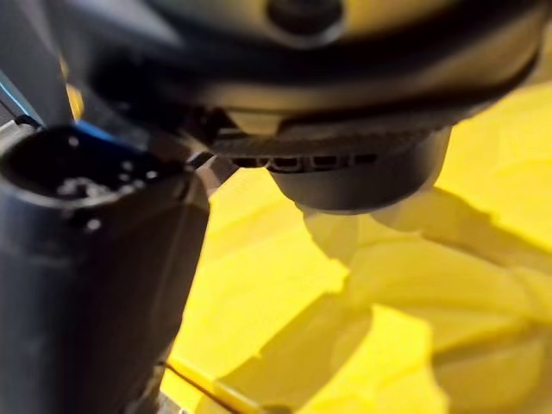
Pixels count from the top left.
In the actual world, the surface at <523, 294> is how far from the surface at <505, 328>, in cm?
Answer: approx. 1.6 cm
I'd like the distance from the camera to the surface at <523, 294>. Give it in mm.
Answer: approx. 99 mm
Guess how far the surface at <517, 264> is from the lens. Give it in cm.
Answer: approx. 10.8 cm
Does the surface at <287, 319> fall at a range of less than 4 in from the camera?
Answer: no
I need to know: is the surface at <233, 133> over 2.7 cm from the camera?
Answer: yes
